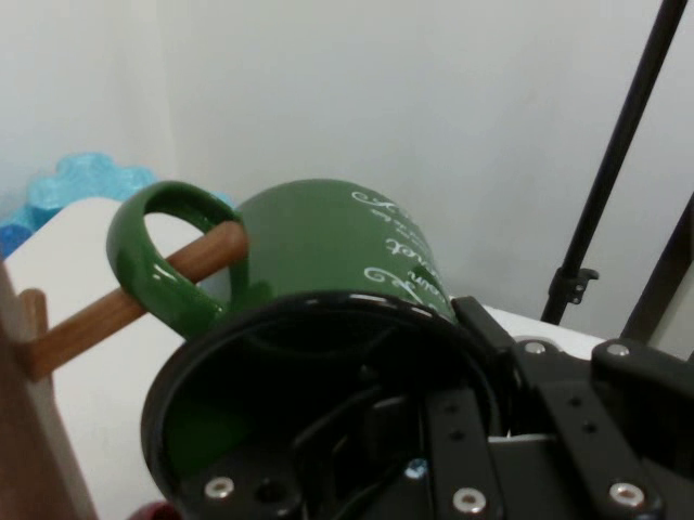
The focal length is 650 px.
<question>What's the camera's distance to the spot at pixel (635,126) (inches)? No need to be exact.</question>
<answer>23</answer>
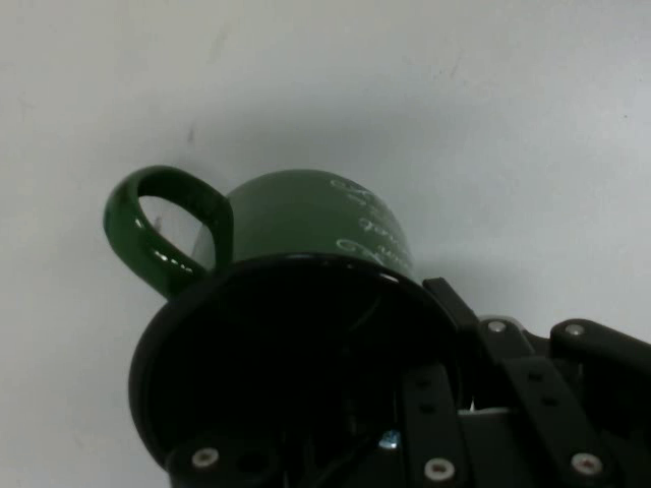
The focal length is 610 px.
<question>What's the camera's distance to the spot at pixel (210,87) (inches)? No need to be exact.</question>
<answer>10</answer>
